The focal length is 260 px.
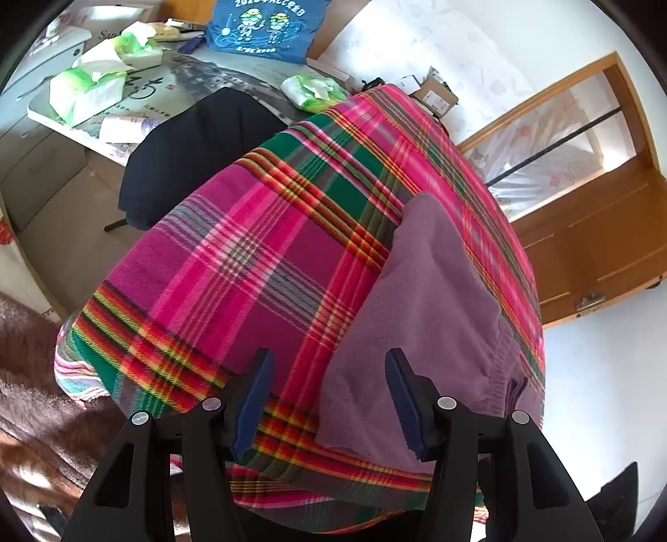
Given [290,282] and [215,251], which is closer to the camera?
[215,251]

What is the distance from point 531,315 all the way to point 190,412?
688mm

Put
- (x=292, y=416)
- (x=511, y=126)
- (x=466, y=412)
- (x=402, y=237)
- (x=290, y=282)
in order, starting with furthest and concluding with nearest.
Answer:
(x=511, y=126)
(x=402, y=237)
(x=290, y=282)
(x=292, y=416)
(x=466, y=412)

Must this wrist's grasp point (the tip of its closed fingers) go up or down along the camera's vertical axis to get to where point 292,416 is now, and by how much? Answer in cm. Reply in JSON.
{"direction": "down", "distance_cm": 3.4}

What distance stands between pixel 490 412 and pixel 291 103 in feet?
1.901

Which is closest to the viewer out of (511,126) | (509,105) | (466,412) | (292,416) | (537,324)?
(466,412)

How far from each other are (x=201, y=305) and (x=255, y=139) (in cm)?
27.4

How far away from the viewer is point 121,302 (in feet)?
0.299

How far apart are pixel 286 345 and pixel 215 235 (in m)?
0.072

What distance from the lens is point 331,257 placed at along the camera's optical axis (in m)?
0.174

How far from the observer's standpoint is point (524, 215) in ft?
5.087

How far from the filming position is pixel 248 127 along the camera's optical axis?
0.287 metres

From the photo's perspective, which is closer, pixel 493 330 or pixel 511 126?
pixel 493 330

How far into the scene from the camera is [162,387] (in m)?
0.092

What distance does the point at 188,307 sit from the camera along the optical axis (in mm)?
111

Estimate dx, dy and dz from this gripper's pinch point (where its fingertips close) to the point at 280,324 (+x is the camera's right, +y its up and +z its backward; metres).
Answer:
(-0.028, 0.014, -0.007)

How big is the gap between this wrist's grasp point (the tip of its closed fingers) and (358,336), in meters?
0.018

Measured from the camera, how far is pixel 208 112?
0.824 feet

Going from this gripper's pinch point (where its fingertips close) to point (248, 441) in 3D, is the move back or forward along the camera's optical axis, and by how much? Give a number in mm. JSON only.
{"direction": "back", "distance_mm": 56}

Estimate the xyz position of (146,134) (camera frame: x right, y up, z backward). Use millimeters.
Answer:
(-223, 183, -206)

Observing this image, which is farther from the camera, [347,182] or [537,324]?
[537,324]

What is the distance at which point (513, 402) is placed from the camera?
253 millimetres

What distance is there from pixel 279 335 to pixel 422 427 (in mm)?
89

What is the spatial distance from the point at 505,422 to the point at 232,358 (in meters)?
0.120

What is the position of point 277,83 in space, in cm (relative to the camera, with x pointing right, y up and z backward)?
(-11.9, 43.8, -41.6)

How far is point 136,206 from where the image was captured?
0.217 metres

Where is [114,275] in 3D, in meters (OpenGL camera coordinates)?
(-0.107, 0.005, -0.092)
